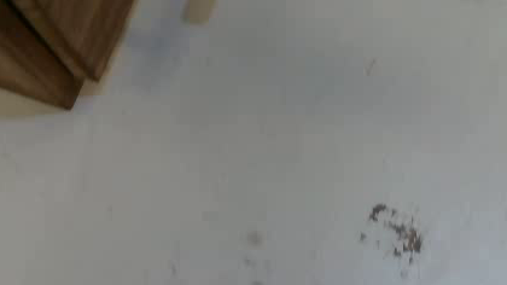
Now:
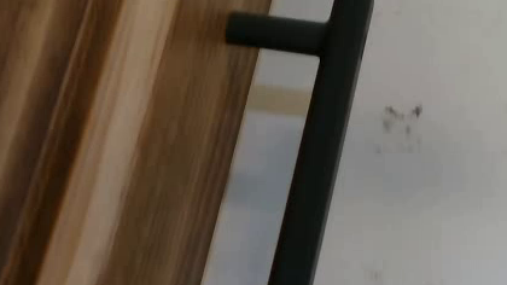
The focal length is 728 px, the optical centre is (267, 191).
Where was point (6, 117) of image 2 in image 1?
out of view
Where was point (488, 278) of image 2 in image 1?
out of view
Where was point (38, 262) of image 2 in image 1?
out of view
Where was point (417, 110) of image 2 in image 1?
out of view
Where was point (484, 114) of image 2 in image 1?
out of view
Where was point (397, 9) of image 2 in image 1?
out of view
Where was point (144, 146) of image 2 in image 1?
out of view
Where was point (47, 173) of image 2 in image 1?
out of view
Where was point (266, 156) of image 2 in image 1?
out of view
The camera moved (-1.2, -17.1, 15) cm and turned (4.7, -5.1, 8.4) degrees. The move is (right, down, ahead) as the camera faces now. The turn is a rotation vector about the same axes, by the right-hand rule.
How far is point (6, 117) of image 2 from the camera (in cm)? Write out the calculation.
In image 1: out of view, so can't triangulate
Depth ~ 22.3 cm
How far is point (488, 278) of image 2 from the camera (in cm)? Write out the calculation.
In image 1: out of view, so can't triangulate
Depth ~ 31.7 cm
